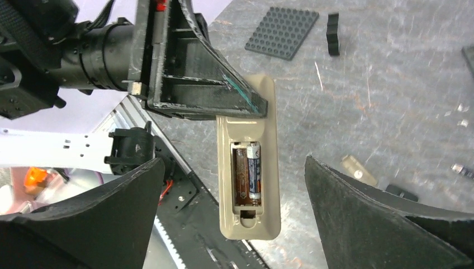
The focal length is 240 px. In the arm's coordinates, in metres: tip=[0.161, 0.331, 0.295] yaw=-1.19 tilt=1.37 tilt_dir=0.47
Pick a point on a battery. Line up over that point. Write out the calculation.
Battery: at (254, 159)
Spot straight below the gripper: (257, 180)
Offset right in the picture ≈ 0.001 m
Offset up in the picture ≈ 0.015 m
Picture right, in the arm's axes = (cos(yaw), sin(yaw)) = (cos(-1.19), sin(-1.19)) = (0.372, -0.928)
Picture up, in the arm's axes = (-sin(yaw), cos(yaw)) = (0.928, 0.372)
Move = offset right × picture right + offset up × picture up = 0.001 × (0.372, -0.928) + 0.015 × (0.928, 0.372) = (0.014, 0.005) m
Goal = tip + move = (0.161, 0.331) + (0.014, 0.005) = (0.175, 0.336) m
Length of the move = √(0.014² + 0.005²) = 0.015 m
Lined up to begin with (within 0.02 m)? 0.015 < 0.02, so yes
